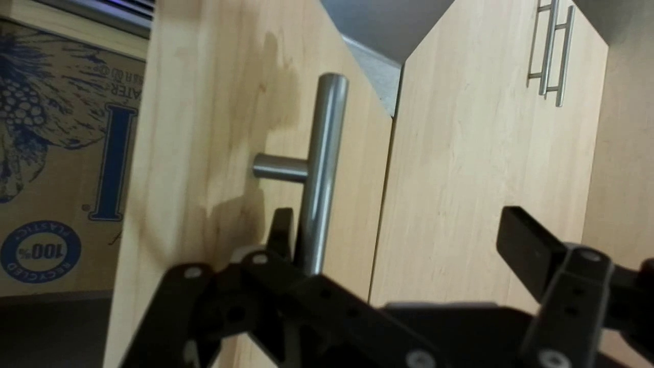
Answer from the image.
the surface at column 51, row 179 camera range:
0.254 m
distance from the surface at column 530, row 82 to the printed cardboard box at pixel column 61, row 128:
0.697 m
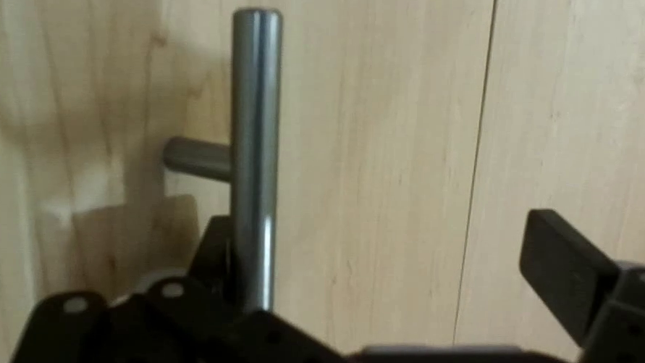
the surface at column 251, row 150 camera range:
0.130 m
distance from the surface at column 629, row 91 to the surface at column 425, row 211:
0.373 m
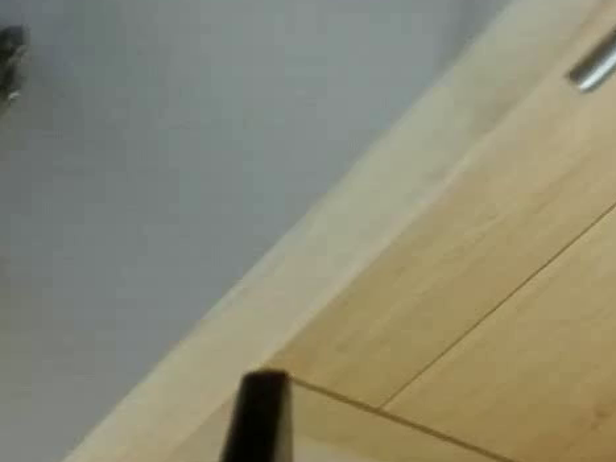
the surface at column 95, row 25 camera range:
0.477 m
distance from the surface at column 607, row 456 to the surface at column 52, row 23:
0.737 m
